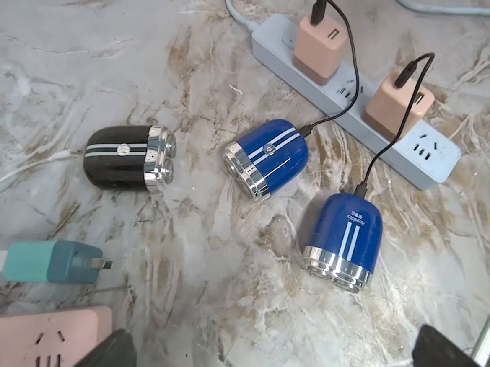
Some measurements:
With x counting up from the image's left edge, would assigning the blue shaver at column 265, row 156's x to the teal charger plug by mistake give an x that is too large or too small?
too large

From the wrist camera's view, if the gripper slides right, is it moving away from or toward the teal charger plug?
away from

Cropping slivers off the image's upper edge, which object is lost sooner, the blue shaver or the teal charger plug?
the blue shaver

